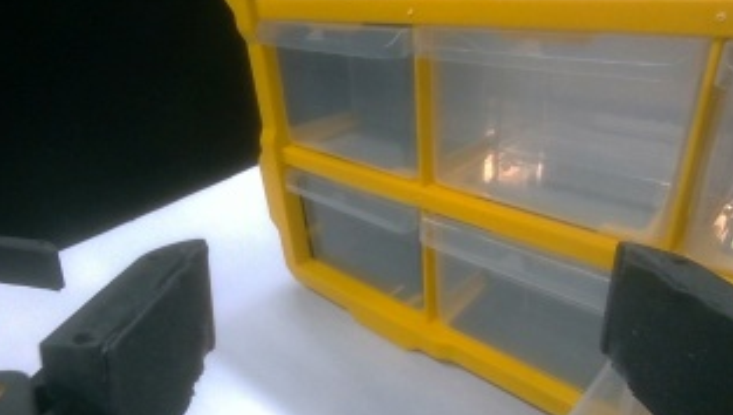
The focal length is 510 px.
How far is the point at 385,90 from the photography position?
0.28 meters

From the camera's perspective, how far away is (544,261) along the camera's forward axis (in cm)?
23.5

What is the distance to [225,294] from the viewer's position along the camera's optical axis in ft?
1.33

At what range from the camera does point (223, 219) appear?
521mm

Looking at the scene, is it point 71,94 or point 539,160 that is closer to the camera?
point 539,160

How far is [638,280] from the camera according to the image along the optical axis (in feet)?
0.29

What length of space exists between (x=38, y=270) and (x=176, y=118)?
337mm

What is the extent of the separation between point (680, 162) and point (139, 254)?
0.44 metres

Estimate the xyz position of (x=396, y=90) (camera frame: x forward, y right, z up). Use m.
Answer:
(0.271, 0.016, 0.061)

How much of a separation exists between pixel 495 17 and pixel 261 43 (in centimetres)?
16.1

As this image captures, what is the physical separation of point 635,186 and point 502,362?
13.0 centimetres

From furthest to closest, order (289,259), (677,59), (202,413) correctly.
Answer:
(289,259), (202,413), (677,59)

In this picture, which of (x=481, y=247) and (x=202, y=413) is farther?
(x=202, y=413)

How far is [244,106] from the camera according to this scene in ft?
2.02

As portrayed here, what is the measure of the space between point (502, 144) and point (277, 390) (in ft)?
0.66

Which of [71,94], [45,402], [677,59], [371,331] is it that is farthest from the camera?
[71,94]

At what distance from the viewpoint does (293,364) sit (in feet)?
1.09

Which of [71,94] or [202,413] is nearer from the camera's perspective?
[202,413]

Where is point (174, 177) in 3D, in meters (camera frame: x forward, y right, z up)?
(0.576, -0.217, 0.034)

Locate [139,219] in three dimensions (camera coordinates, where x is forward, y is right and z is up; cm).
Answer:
(54.0, -24.3, -1.3)

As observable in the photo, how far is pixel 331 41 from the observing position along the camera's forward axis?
27.1 cm

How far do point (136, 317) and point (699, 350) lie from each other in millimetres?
81

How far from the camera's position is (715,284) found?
0.260 feet
